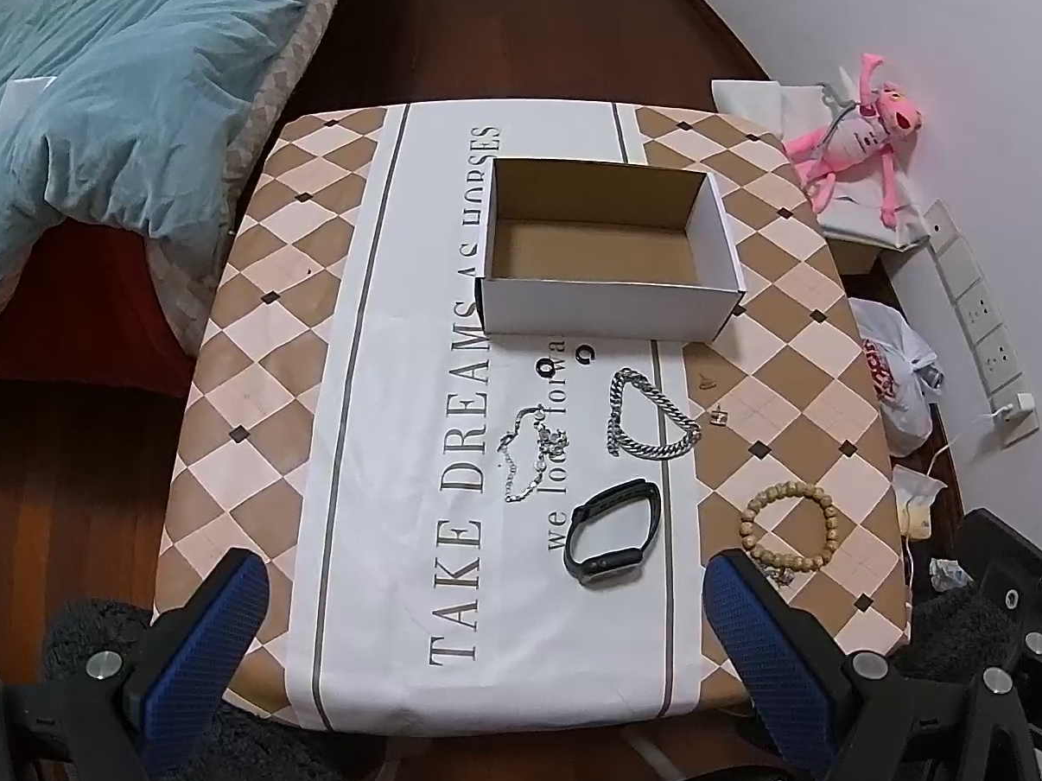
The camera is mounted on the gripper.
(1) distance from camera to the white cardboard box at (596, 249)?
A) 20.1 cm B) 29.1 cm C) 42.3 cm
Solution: C
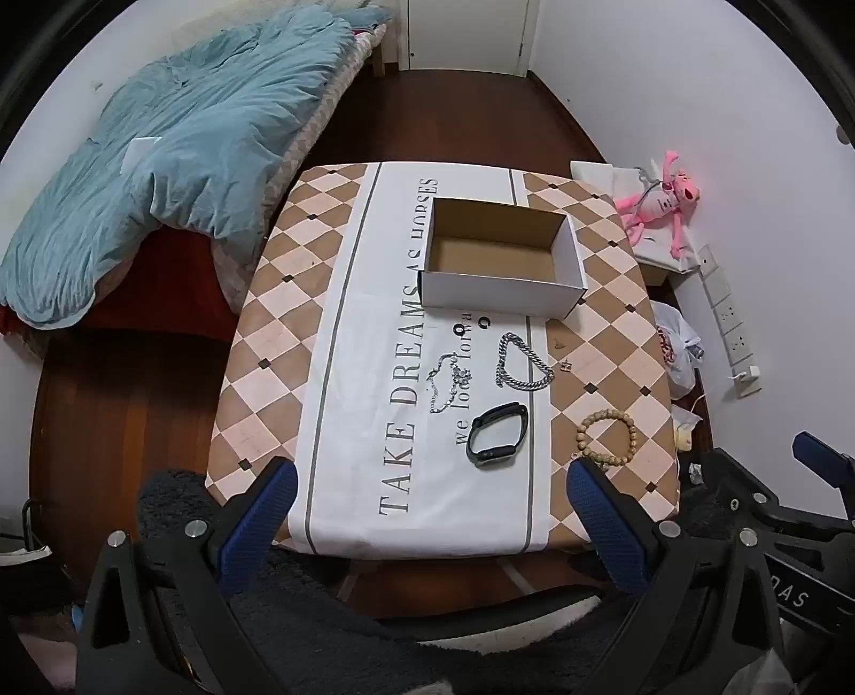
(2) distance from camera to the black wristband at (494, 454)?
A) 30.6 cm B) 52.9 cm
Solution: A
